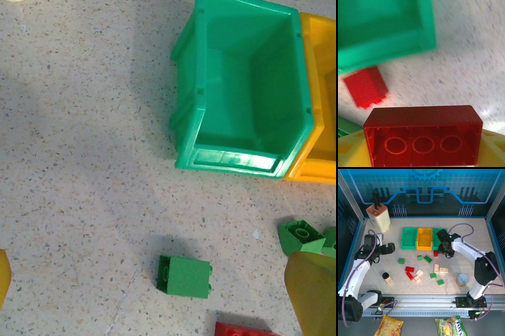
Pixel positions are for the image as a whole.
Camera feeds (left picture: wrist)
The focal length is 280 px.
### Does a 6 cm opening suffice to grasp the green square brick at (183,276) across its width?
yes

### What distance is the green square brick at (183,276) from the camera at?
24.2 cm from the camera.

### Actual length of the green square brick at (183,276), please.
I'd guess 4.7 cm.

